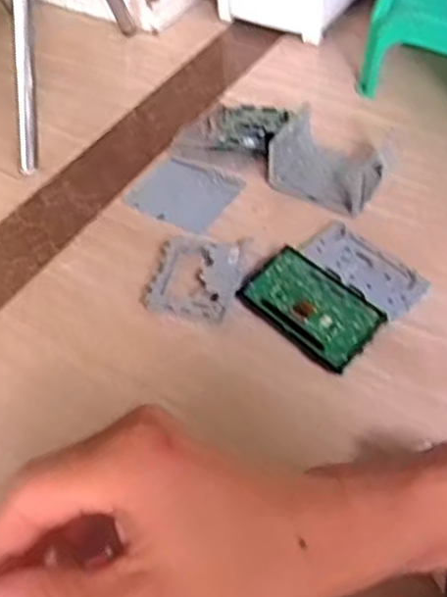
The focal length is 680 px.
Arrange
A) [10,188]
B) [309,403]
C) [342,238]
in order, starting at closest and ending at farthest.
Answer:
[309,403] → [342,238] → [10,188]

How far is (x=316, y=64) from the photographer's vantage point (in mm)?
1394

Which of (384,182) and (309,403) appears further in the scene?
(384,182)

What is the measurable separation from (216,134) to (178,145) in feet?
0.245

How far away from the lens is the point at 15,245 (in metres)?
1.161

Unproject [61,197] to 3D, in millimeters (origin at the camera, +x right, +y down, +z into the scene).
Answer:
(-293, -187, 1226)

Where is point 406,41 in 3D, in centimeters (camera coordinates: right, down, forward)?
(34.4, -48.5, 122.6)

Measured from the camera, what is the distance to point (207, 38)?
150.5cm

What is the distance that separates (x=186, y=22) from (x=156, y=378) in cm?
92.8

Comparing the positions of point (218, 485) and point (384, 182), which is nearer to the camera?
point (218, 485)

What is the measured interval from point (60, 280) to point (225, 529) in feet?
2.957

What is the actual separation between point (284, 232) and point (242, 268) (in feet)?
0.409

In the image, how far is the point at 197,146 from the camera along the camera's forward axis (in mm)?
1276

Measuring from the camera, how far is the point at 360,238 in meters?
1.112

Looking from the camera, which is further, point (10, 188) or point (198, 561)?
point (10, 188)

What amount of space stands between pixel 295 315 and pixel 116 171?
1.535 ft

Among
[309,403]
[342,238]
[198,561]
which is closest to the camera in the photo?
[198,561]

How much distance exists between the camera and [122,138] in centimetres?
130.8

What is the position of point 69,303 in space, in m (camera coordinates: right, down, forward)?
(-0.239, 0.001, 1.077)

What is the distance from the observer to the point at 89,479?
9.74 inches

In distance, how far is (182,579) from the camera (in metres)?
0.245

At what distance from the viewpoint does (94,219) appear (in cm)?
120.1

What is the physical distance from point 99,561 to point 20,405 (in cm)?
75.4
